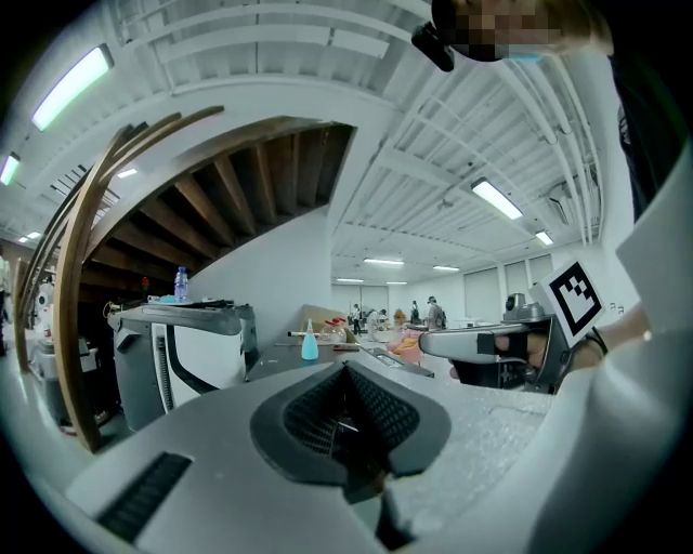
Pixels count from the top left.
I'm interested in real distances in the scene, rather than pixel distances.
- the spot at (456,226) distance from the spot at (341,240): 2.48 m
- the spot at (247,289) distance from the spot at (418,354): 3.09 m
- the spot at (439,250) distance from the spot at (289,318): 3.97 m
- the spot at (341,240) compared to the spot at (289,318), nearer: The spot at (289,318)
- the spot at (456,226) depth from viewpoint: 2.77 m
